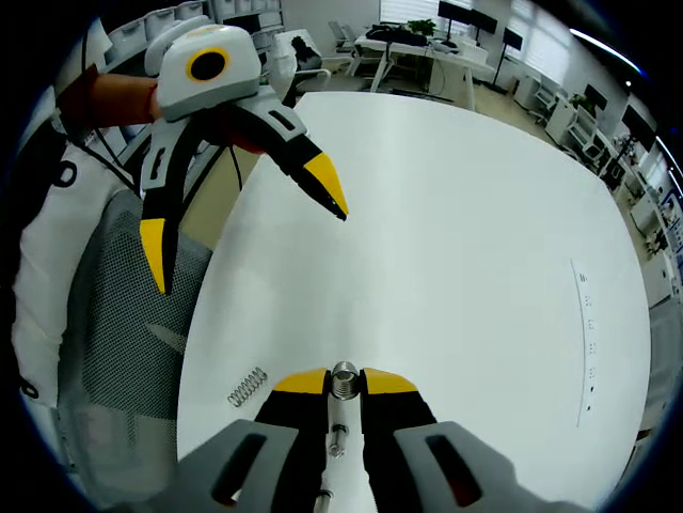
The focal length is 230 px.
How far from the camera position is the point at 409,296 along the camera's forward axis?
235 mm

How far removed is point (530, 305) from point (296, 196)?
359 millimetres

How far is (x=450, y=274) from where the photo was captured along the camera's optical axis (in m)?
0.244

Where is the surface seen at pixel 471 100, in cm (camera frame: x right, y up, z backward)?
(116.6, 152.0, -143.3)

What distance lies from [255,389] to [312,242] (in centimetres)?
18.1

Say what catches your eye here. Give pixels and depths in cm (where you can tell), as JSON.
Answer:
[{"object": "spring", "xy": [344, 374], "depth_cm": 10.8}, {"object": "mesh chair", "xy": [118, 354]}]

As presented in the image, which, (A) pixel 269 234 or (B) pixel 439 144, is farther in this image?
(B) pixel 439 144

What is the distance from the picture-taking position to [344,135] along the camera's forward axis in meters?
0.368

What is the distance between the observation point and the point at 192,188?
1.274m

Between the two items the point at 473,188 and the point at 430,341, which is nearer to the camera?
the point at 430,341

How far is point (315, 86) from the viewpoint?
4.209 ft

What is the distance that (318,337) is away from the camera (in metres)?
0.218

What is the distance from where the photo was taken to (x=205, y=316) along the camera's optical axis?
0.227 m

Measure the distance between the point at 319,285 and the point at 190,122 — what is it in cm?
20.2

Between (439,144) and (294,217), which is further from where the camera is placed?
(439,144)

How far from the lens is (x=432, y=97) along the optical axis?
1962 mm

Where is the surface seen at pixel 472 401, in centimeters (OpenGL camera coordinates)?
(13.5, -14.6, -17.9)

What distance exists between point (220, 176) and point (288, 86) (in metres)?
0.844
